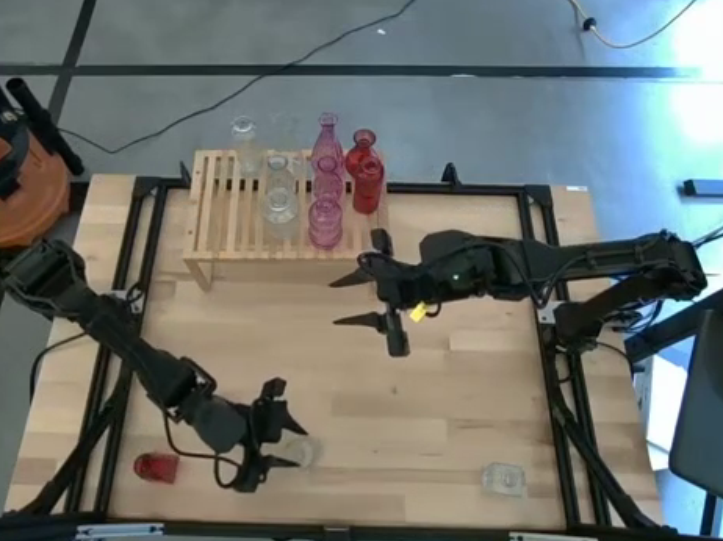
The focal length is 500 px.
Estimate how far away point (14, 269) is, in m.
0.67
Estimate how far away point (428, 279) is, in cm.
66.8
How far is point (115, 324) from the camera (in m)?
0.69
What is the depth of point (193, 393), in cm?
72.6
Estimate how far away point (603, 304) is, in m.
0.83
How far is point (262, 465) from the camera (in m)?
0.77
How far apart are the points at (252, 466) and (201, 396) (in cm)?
13.6
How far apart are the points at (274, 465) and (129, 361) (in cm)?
27.8
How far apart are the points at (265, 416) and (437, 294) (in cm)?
31.4
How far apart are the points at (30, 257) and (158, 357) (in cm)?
21.9
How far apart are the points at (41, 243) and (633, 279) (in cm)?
86.5
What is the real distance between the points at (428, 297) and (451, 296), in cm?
3.3
